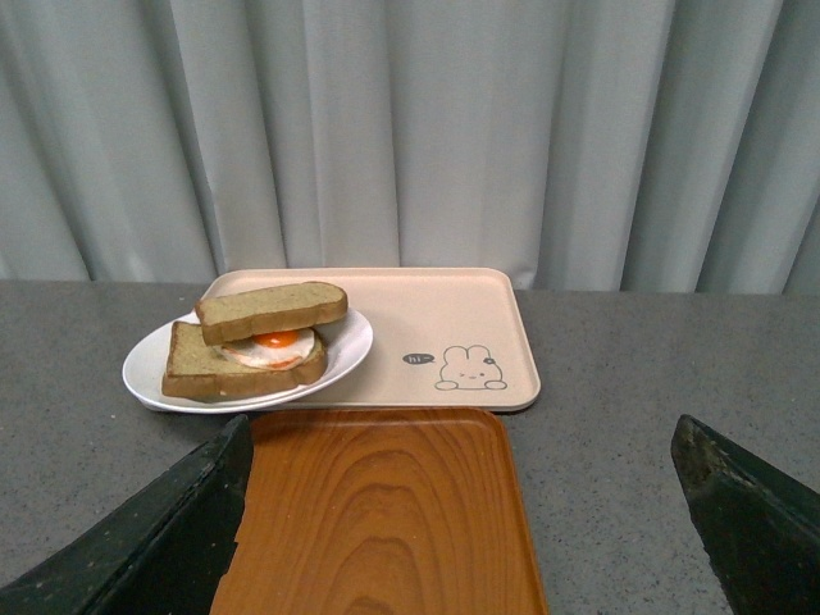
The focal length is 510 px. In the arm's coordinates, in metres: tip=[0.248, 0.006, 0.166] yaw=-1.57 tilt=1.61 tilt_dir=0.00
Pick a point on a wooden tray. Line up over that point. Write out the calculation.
Wooden tray: at (378, 514)
Going straight down, the gripper lands: below the image
Gap right in the image ≈ -0.038 m
Gap up in the image ≈ 0.177 m
Image right, in the arm's axes = (cos(yaw), sin(yaw)) = (cos(-1.57), sin(-1.57)) = (0.001, -1.000)
Image up, in the arm's axes = (-sin(yaw), cos(yaw)) = (1.000, 0.001)
Move = gap right × image right + gap up × image up = -0.038 × (0.001, -1.000) + 0.177 × (1.000, 0.001) = (0.177, 0.038) m
New position = tip + move = (0.248, 0.006) + (0.177, 0.038) = (0.425, 0.044) m
Length of the move = √(0.177² + 0.038²) = 0.181 m
Lined up before moving (within 0.02 m)? 0.181 ≥ 0.02, so no
